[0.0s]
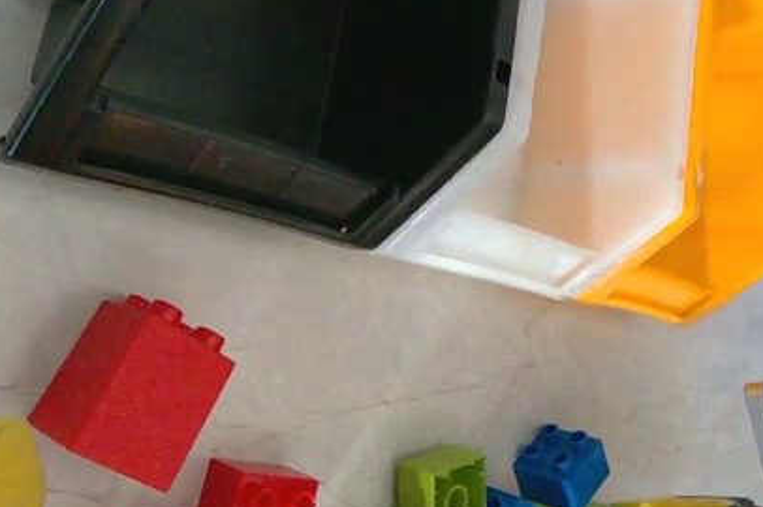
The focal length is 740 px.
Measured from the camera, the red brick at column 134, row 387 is 19.0 cm away.
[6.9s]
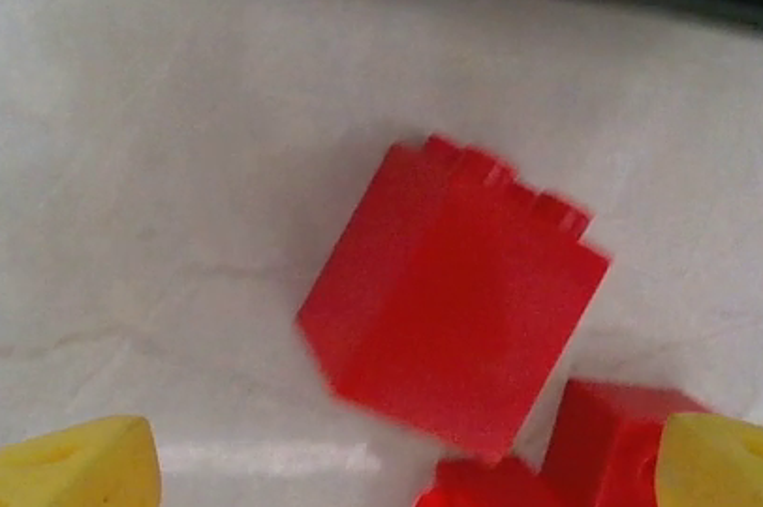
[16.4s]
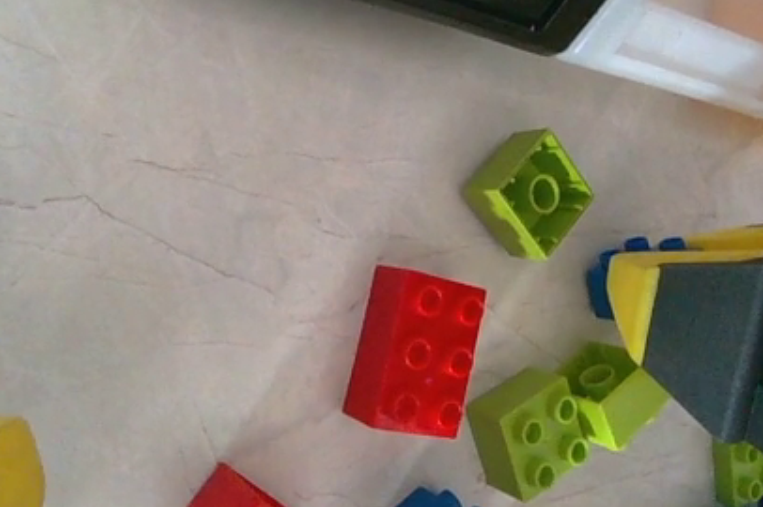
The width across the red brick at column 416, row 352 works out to 3.6 cm.
